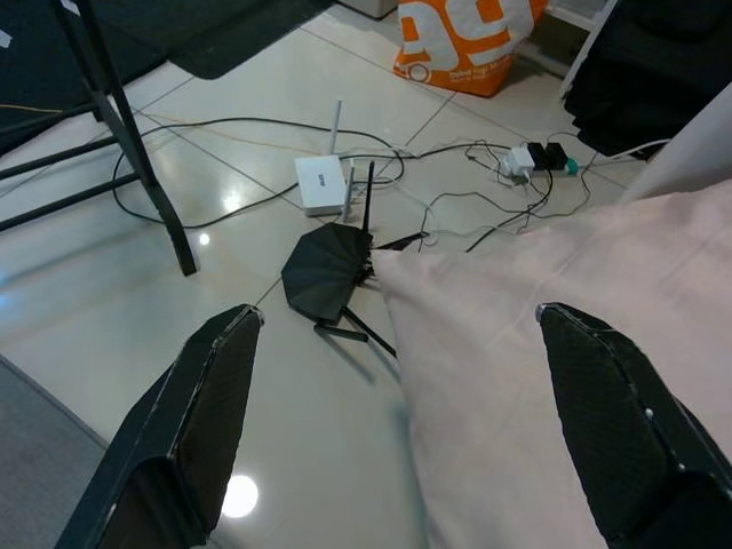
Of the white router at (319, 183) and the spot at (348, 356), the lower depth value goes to the spot at (348, 356).
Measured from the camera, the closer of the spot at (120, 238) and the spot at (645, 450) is the spot at (645, 450).
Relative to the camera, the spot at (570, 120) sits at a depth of 49.7 inches.
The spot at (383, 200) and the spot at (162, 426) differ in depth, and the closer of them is the spot at (162, 426).
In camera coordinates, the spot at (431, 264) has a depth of 17.9 inches.
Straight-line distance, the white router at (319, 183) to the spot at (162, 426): 38.2 inches.
